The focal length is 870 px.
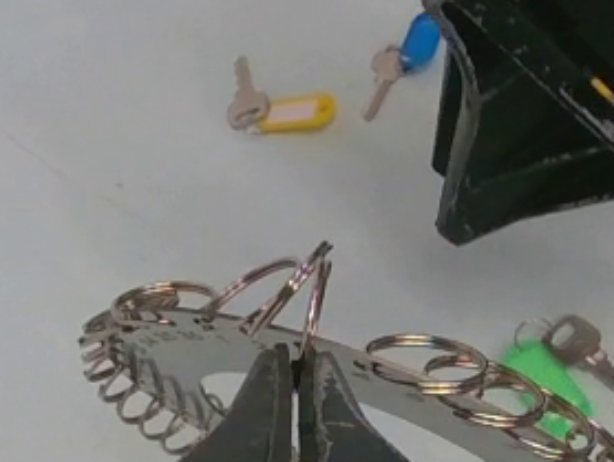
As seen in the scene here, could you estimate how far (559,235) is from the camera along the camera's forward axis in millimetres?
413

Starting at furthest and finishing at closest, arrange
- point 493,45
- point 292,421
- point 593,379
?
point 593,379
point 493,45
point 292,421

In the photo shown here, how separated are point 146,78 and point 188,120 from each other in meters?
0.049

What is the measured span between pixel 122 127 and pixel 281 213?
0.125 meters

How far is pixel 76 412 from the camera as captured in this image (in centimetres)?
42.5

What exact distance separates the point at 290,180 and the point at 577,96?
23.5 centimetres

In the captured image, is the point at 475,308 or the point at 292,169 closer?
the point at 475,308

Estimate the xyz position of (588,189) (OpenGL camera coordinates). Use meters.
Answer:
(0.092, 0.014, -0.281)

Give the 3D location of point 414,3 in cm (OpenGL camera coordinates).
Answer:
(6.3, 13.3, -51.2)

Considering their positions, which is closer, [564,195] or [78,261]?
[564,195]

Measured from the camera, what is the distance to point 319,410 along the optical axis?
4.45 inches

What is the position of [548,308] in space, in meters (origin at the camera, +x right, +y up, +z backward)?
(0.111, -0.036, -0.396)

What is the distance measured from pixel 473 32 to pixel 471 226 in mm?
86

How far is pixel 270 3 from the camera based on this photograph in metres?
0.540

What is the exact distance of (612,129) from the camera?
0.259 metres

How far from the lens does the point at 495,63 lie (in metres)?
0.248

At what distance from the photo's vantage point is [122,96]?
1.738 ft

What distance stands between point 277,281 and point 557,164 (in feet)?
0.625

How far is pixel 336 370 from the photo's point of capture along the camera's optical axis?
0.135m

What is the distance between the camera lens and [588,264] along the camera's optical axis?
1.320ft

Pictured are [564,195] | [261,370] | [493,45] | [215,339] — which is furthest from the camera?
[564,195]

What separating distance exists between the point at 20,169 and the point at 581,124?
362 mm

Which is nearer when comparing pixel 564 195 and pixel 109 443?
pixel 564 195
